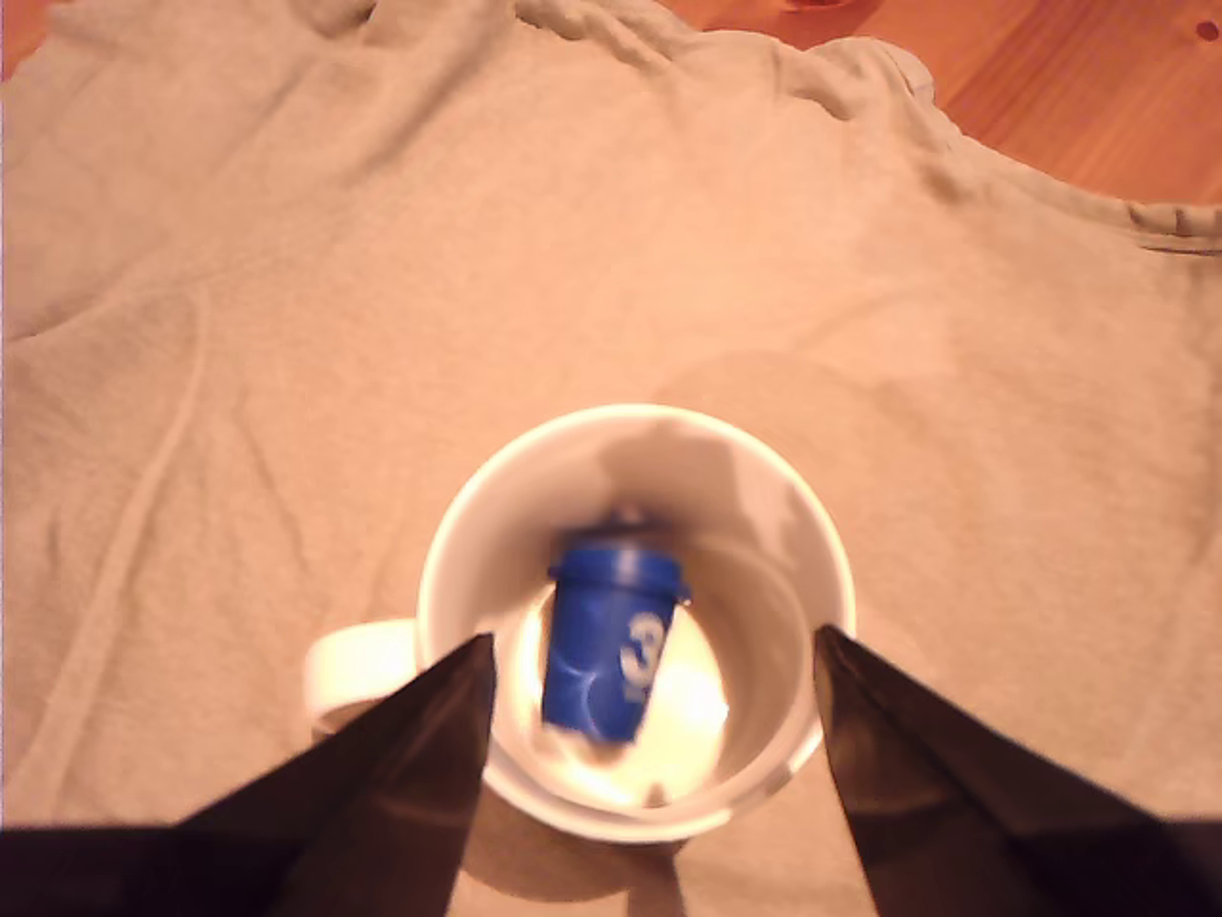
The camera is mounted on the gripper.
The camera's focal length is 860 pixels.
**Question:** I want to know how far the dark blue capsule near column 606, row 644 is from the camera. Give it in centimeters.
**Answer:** 18.4 centimeters, roughly.

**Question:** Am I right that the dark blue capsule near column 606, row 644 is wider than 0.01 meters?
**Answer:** yes

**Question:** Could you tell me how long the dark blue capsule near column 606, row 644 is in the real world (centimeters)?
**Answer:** Around 4.2 centimeters, longest side.

